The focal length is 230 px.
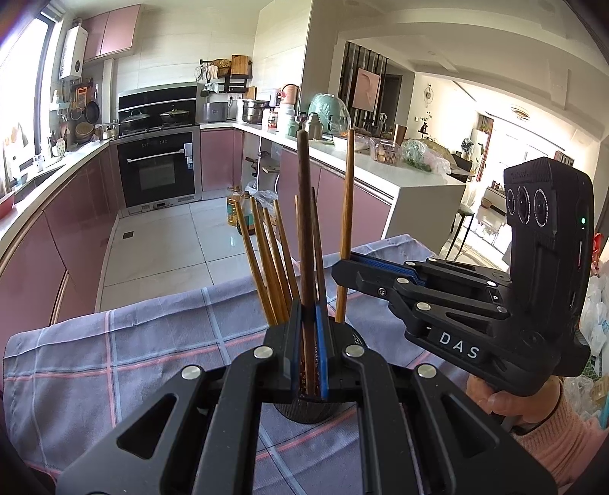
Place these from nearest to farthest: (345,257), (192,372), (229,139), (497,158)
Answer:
1. (192,372)
2. (345,257)
3. (229,139)
4. (497,158)

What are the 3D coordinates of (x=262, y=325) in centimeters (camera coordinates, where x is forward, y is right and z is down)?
(33.5, -6.6, 11.9)

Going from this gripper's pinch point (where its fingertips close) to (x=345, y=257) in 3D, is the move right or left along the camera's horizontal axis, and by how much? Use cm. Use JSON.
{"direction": "right", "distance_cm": 3.2}

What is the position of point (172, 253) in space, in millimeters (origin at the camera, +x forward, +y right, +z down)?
(1540, -996, 49)

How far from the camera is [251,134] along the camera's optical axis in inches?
69.06

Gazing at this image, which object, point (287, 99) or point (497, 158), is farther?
point (497, 158)

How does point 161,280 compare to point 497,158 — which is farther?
point 497,158

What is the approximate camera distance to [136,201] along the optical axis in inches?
73.49

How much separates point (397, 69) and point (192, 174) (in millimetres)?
4116

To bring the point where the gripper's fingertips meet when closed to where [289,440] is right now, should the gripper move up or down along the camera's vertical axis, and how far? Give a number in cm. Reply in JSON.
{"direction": "down", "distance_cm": 18.6}

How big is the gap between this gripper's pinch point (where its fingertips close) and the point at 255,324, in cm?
23.1

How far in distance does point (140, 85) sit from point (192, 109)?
751 mm

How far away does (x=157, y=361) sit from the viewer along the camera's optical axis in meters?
0.244

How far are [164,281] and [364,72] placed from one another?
3.903m

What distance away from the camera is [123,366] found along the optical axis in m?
0.219

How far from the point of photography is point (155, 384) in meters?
0.217

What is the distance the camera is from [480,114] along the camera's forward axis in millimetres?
3953

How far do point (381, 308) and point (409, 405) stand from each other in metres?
0.342

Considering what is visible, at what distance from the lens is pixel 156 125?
1.742 meters

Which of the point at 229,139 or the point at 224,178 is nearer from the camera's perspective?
the point at 229,139

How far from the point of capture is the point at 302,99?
5.170ft

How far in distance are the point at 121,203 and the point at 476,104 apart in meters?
7.126

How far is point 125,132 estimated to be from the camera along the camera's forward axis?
1.568 meters

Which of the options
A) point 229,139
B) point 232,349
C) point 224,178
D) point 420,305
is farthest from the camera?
point 224,178

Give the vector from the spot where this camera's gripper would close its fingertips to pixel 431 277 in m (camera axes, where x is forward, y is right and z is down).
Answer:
(0.042, 0.102, -0.010)

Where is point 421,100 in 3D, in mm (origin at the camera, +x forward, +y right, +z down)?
(3639, 2331, -2951)

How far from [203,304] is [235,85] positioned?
2789 millimetres
